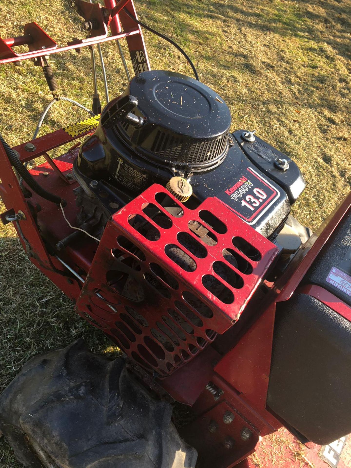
Can you tell how far the engine instruction label at (250, 196) is from the camera in cm?
100.3 cm

dist the kawasaki engine at (181, 155) to the engine instruction label at (250, 196) in cm?
15.6 cm

How far back from the lens is the yellow warning sticker in cm?
116.6 cm

How far off is the kawasaki engine from whoever took this picture in cm?
94.7 cm

need distance the yellow warning sticker at (82, 126) to point (43, 335)
(Unit: cm)
49.5 cm

distance from point (93, 277) to point (275, 191) in cm?
38.9 cm

What distance is point (275, 191) from the camera at in cm?
104.1 cm

